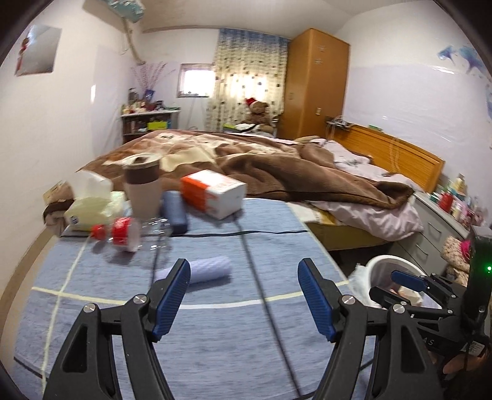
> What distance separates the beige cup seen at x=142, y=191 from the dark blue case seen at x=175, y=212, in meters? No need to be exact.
0.08 m.
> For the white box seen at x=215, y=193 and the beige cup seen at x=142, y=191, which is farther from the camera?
The white box.
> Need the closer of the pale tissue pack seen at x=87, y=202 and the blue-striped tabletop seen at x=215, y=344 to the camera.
The blue-striped tabletop.
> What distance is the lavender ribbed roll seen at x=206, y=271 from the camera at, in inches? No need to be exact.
10 in.
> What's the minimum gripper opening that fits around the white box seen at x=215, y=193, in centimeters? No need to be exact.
10 cm.
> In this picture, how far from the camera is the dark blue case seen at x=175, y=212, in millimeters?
377 mm.
